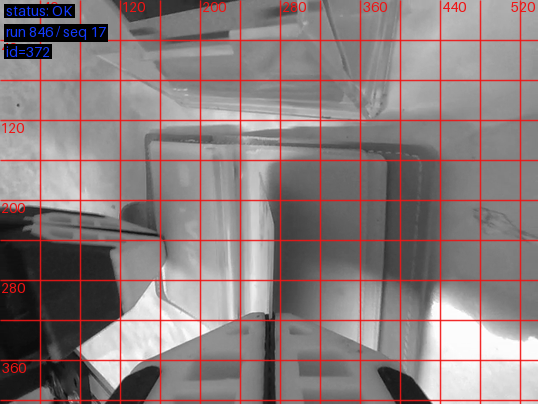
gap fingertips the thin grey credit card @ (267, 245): 44 mm
